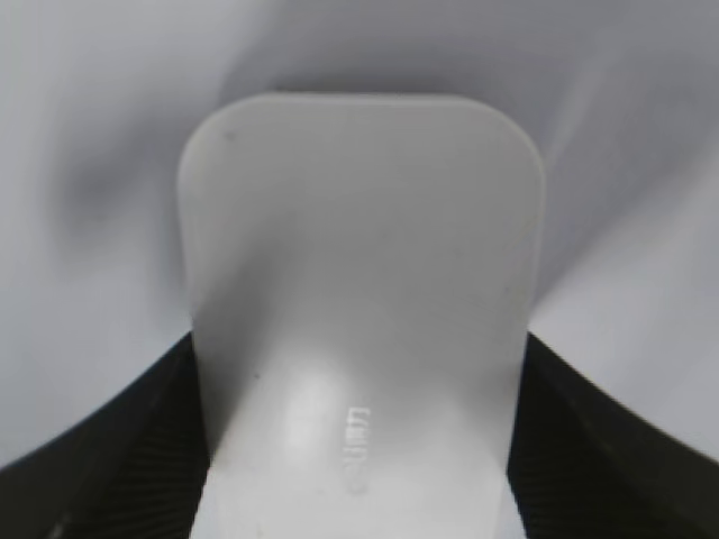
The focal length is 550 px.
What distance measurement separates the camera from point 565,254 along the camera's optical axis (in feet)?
0.467

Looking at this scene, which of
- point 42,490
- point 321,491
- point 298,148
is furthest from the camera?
point 321,491

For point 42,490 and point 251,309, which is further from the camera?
point 251,309

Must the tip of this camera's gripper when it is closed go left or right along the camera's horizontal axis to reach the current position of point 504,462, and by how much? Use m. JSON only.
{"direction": "right", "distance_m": 0.032}

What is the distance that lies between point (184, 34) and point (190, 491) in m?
0.090

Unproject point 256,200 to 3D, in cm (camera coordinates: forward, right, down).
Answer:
(10.6, -2.0, -0.9)

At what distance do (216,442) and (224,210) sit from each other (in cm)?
5.0

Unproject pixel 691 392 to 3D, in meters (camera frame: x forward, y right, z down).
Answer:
(0.164, 0.097, 0.042)

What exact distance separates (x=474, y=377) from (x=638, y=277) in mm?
61

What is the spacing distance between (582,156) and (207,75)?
88 mm

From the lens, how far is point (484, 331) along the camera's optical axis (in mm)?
113

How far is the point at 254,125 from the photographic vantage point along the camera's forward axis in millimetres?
103

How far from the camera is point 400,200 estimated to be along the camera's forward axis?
106 millimetres

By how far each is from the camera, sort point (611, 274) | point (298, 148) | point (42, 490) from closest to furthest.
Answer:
1. point (42, 490)
2. point (298, 148)
3. point (611, 274)

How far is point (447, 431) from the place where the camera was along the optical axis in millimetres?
120

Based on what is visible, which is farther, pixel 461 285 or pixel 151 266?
pixel 151 266

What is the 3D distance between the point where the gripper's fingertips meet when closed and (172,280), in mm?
54

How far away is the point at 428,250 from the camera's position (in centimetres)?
10.8

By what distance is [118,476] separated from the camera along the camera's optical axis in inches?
2.78

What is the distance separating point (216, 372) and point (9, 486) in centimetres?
5.0

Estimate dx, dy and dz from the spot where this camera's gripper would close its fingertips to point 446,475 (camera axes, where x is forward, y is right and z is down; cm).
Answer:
(0.2, 2.0, 2.5)

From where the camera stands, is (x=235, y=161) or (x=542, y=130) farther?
(x=542, y=130)

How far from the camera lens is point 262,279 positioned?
0.362ft

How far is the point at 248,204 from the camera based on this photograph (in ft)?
0.348

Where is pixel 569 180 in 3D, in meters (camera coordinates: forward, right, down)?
(0.133, 0.050, -0.017)

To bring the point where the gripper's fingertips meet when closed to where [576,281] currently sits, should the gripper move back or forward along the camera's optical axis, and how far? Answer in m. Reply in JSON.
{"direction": "forward", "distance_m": 0.025}

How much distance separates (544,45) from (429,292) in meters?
0.060
